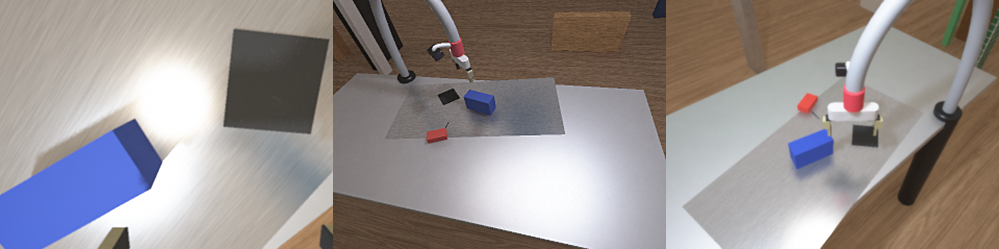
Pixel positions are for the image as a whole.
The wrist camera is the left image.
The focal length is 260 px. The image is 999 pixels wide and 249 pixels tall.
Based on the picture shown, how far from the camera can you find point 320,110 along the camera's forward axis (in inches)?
8.62

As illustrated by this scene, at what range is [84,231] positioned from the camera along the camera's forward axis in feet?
0.859

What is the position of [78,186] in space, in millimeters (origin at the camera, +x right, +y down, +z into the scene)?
(-58, 44, 184)

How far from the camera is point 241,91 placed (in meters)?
0.221

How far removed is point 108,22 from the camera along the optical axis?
23.2 cm

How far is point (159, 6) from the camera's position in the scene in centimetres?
22.5

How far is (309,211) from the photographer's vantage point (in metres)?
0.233

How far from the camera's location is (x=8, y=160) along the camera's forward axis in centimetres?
25.9

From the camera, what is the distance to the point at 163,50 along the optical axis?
0.753 feet

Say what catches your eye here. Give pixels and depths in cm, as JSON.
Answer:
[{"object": "block", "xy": [73, 191], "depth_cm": 18.5}, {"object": "tile", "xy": [274, 81], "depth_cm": 21.6}]

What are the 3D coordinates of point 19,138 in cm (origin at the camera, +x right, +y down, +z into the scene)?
(-12.8, 1.5, 25.5)
